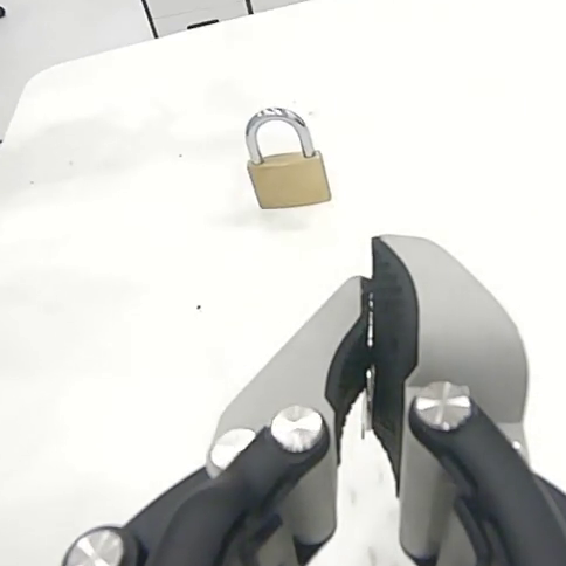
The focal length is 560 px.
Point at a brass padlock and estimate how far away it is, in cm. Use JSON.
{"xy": [287, 180], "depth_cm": 32.9}
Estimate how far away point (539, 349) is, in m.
0.240
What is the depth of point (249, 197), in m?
0.355
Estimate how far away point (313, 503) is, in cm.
8.3
